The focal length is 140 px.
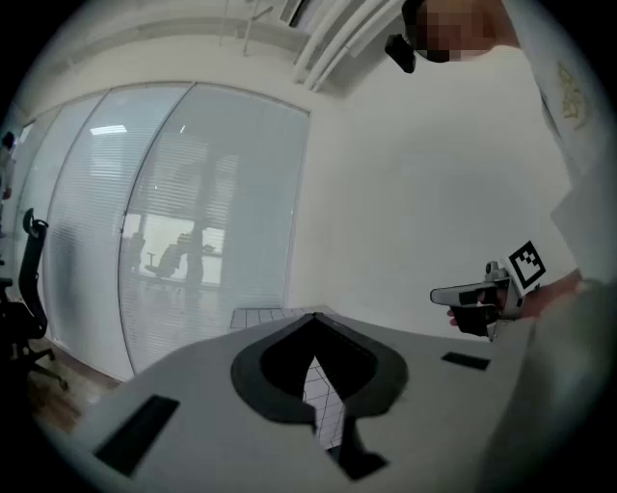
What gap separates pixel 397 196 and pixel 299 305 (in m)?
0.837

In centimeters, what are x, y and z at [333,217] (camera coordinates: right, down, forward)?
(16.9, -19.7, 102.8)

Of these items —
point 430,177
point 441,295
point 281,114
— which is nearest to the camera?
point 441,295

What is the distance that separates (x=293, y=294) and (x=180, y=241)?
72.9cm

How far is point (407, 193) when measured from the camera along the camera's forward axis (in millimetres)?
557

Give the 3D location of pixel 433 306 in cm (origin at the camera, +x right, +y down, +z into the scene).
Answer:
(43.6, 22.1, 39.9)

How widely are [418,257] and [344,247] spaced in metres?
0.446

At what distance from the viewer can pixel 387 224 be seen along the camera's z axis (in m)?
0.640

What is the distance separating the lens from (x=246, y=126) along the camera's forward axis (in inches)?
31.40

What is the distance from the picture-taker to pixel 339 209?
97.0 cm

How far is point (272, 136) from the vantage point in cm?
88.1

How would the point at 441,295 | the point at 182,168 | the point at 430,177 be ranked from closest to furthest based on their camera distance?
the point at 441,295, the point at 430,177, the point at 182,168

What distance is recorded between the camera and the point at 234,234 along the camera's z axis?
77.4cm

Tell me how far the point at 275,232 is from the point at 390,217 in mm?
645

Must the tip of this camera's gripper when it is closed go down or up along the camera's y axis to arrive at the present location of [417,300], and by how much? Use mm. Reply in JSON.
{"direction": "down", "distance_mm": 161}

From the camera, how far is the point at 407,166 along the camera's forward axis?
1.831 feet

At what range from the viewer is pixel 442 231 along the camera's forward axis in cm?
42.0

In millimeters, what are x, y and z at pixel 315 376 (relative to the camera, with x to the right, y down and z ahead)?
(17, 363, 319)

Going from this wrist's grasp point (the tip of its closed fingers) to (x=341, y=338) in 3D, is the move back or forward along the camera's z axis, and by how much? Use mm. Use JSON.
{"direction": "back", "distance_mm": 37}

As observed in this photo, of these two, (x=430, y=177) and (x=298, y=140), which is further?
(x=298, y=140)

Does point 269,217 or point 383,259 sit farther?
point 269,217

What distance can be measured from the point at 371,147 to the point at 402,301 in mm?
870

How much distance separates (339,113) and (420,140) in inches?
41.15

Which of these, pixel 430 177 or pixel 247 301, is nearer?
pixel 430 177

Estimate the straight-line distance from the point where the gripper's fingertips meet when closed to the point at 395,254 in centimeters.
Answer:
59.5

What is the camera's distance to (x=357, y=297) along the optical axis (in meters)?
0.731

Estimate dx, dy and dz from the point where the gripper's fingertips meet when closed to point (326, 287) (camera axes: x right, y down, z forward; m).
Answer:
(0.108, 0.246, 0.870)
